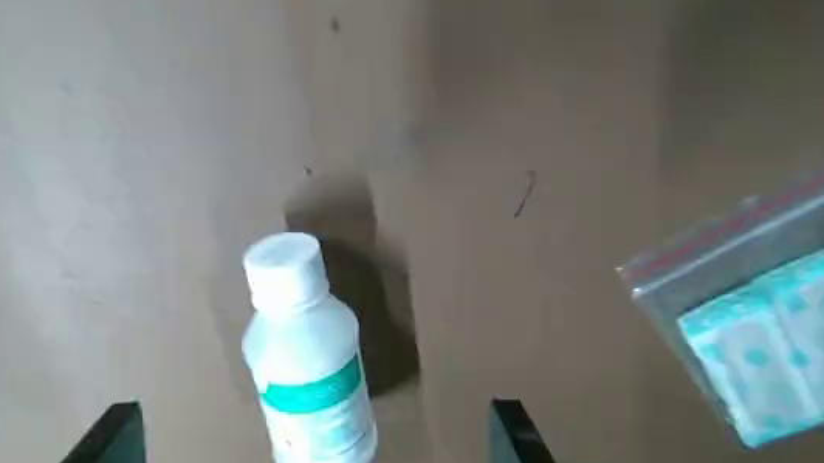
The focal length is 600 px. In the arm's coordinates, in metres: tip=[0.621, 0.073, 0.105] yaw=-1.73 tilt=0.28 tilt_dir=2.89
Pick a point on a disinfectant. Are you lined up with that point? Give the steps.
Disinfectant: at (302, 363)
Where the gripper would land: (341, 238)
Offset right in the picture ≈ -0.013 m
Offset up in the picture ≈ -0.032 m
Picture right, in the arm's axes = (cos(yaw), sin(yaw)) = (cos(-1.73), sin(-1.73)) = (-0.159, -0.987)
Picture up, in the arm's axes = (-sin(yaw), cos(yaw)) = (0.987, -0.159)
Move = offset right · picture right + offset up · picture up = -0.013 · (-0.159, -0.987) + (-0.032) · (0.987, -0.159) = (-0.030, 0.018) m
Target = tip + move = (0.621, 0.073) + (-0.030, 0.018) = (0.591, 0.091) m
Length of the move = √((-0.030)² + 0.018²) = 0.035 m
Lined up (within 0.02 m)? 0.035 ≥ 0.02, so no
